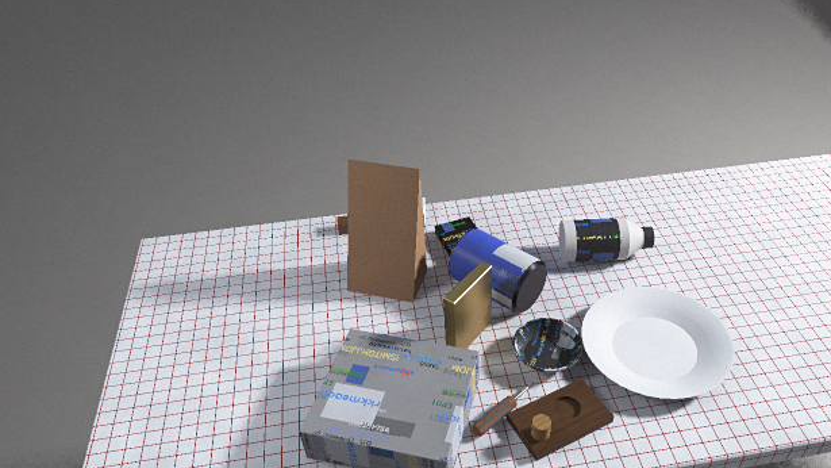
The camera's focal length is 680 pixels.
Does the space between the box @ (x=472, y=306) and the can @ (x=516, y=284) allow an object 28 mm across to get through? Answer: No.
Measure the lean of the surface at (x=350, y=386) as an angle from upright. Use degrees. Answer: 90 degrees.
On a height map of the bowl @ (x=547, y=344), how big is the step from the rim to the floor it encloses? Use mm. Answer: 17 mm.
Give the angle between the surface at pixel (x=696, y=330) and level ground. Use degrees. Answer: 24 degrees.
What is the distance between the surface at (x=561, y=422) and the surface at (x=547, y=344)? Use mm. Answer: 118 mm.
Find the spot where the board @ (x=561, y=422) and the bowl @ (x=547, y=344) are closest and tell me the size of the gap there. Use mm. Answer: 17 mm.
